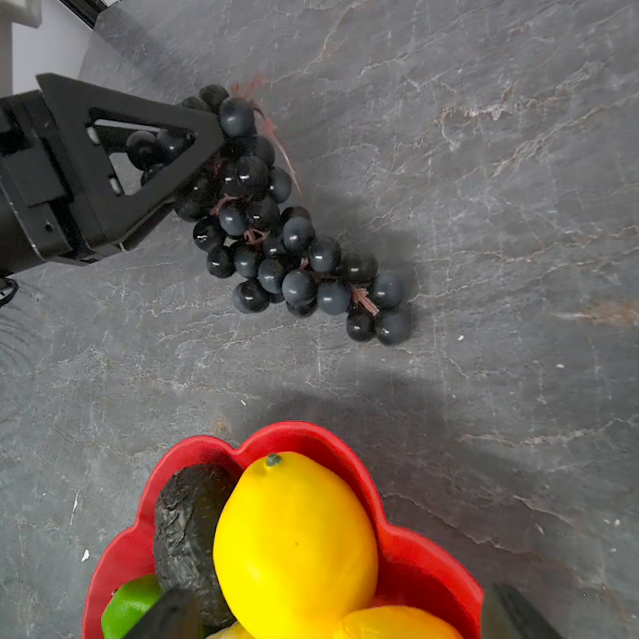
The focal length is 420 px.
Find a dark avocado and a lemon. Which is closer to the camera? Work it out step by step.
Dark avocado: pixel (196, 493), depth ≈ 19.8 cm
Lemon: pixel (295, 537), depth ≈ 15.8 cm
Depths: 15.8 < 19.8
Answer: lemon
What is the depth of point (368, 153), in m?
0.27
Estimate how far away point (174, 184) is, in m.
0.21
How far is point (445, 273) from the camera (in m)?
0.22
